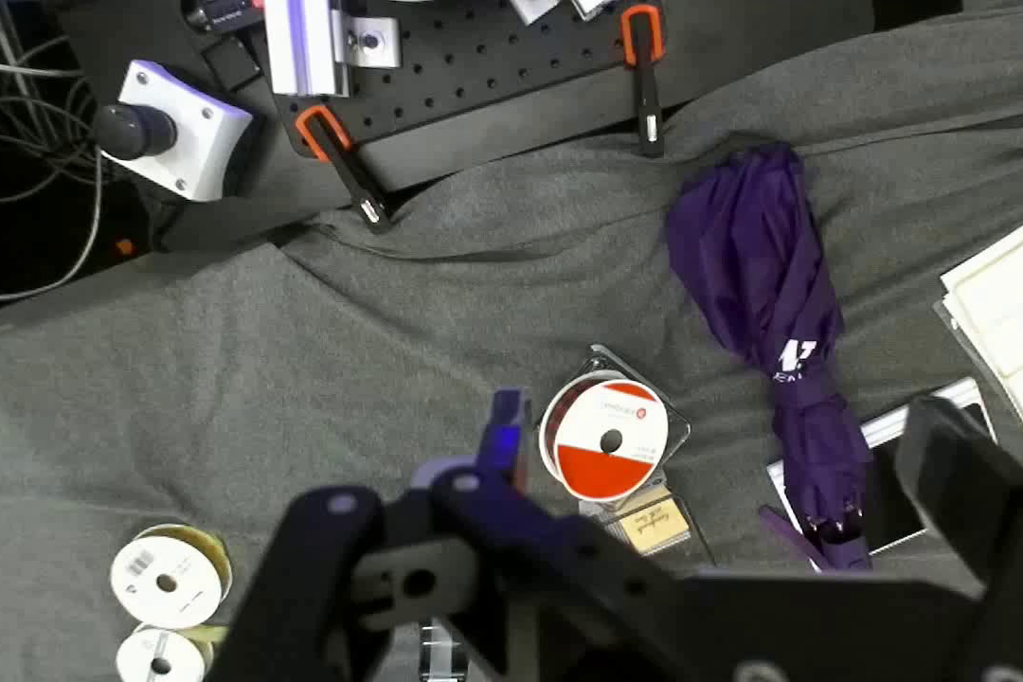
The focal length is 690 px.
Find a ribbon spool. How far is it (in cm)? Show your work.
Position in the image: (603, 432)
Endpoints: (563, 483), (644, 385)
Size in the image = sqrt((644 - 563)^2 + (483 - 385)^2) = 127 px
Real size ≈ 9.6 cm
Distance = focal length * real size / size in the image = 690 * 9.6 / 127 = 52.2 cm
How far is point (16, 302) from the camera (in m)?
0.589
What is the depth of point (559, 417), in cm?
51.6
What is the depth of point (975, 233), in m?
0.600
